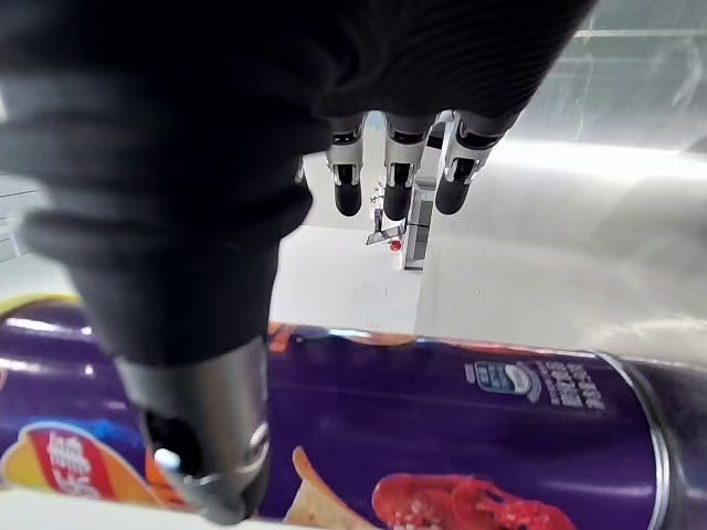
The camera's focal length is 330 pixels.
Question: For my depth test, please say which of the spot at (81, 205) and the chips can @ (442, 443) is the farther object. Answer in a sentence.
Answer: Between the spot at (81, 205) and the chips can @ (442, 443), the object deeper in the scene is the chips can @ (442, 443).

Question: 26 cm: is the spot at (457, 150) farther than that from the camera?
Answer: no

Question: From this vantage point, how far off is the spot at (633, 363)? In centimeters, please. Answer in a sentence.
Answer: Along the camera's viewing axis, the spot at (633, 363) is 10.2 cm out.

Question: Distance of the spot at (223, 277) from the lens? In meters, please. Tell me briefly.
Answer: The spot at (223, 277) sits 0.054 m from the camera.

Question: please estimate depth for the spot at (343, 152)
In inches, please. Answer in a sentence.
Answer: The estimated depth of the spot at (343, 152) from the camera is 6.6 in.

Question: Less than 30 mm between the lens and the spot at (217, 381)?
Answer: no

